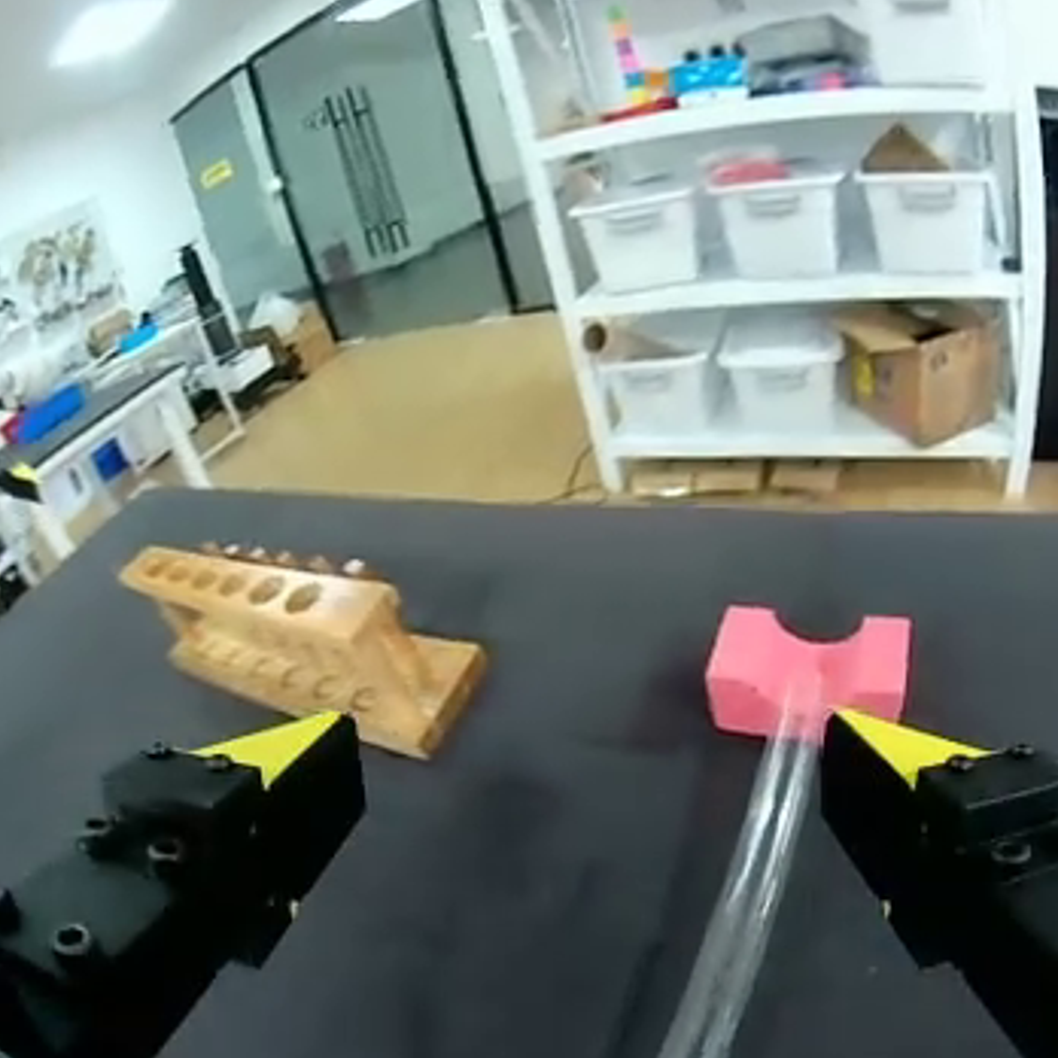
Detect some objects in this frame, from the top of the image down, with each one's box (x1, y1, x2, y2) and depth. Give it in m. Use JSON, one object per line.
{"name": "white plastic bin", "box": [857, 170, 1000, 274], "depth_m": 1.140}
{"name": "white plastic bin", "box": [708, 170, 845, 277], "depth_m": 1.289}
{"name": "white plastic bin", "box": [569, 179, 699, 292], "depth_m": 1.416}
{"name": "cardboard box", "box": [833, 307, 1003, 447], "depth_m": 1.330}
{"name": "cardboard box", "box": [286, 307, 337, 374], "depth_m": 3.864}
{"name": "white plastic bin", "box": [717, 310, 842, 432], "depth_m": 1.477}
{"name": "white plastic bin", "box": [599, 313, 724, 432], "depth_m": 1.631}
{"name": "white desk", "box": [3, 368, 210, 559], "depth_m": 1.363}
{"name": "white storage shelf", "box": [611, 404, 1015, 459], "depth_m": 1.532}
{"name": "wooden test tube rack", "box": [119, 547, 486, 760], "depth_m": 0.306}
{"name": "pink foam block", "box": [705, 605, 912, 739], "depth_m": 0.250}

